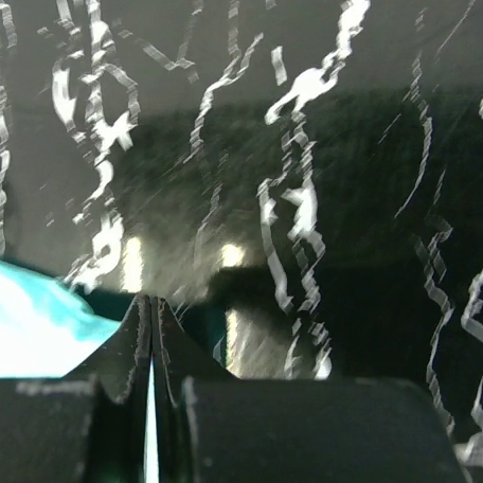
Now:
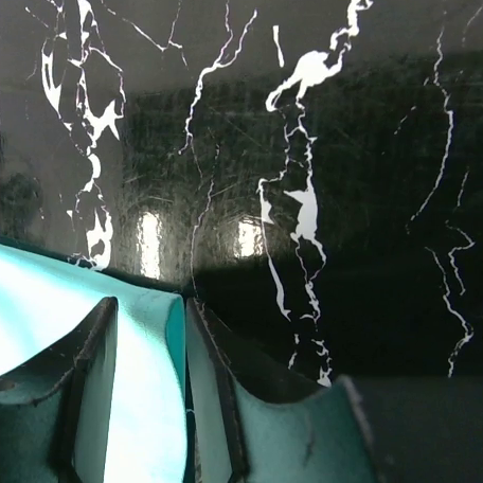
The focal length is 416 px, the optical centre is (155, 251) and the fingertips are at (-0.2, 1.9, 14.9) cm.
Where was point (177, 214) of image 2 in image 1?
[183, 217]
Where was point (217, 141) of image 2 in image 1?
[222, 148]
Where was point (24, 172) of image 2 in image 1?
[30, 183]
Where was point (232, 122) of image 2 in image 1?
[236, 132]
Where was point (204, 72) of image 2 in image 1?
[213, 87]
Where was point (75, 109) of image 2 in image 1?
[85, 123]
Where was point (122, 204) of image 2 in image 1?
[130, 210]
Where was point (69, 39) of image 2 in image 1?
[85, 57]
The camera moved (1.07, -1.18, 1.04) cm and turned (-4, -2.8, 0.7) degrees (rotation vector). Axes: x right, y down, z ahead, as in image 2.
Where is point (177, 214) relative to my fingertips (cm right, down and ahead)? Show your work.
Same point in image 1: (183, 217)
Lens distortion: small
Corrected for the turn = (183, 217) rotated by (4, 2.8, -0.7) degrees = (203, 187)
Parallax in y = 187 - 214 = -27 px
Pixels from centre = 187 - 251 = -64 px
Depth = (focal length × move down - pixels from centre × move ahead) / parallax = (416 × (-1.18) - (-64) × 1.04) / (-27) = (-490.88 - (-66.56)) / (-27) = -424.32 / (-27) = 15.7 cm
Right of the camera = (x - centre x) × depth / focal length = (177 - 155) × 15.7 / 416 = 0.8 cm
Down from the camera = (y - centre y) × depth / focal length = (214 - 251) × 15.7 / 416 = -1.4 cm
Offset = (right, down, depth) - fingertips = (0.8, -1.4, 15.7) - (-0.2, 1.9, 14.9) = (1.0, -3.3, 0.8) cm
Is that point where the fingertips would close? no
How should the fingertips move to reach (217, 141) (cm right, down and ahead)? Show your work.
Same point in image 1: (222, 148)
Lens distortion: small
Corrected for the turn = (222, 148) rotated by (4, 2.8, -0.7) degrees = (243, 115)
Parallax in x = 243 - 217 = 26 px
Pixels from centre = 243 - 155 = 88 px
Depth = (focal length × move right - pixels from centre × move ahead) / parallax = (416 × 1.07 - 88 × 1.04) / 26 = (445.12 - 91.52) / 26 = 353.6 / 26 = 13.6 cm
Right of the camera = (x - centre x) × depth / focal length = (217 - 155) × 13.6 / 416 = 2.0 cm
Down from the camera = (y - centre y) × depth / focal length = (141 - 251) × 13.6 / 416 = -3.6 cm
Offset = (right, down, depth) - fingertips = (2.0, -3.6, 13.6) - (-0.2, 1.9, 14.9) = (2.2, -5.5, -1.3) cm
Is that point where the fingertips would close? no
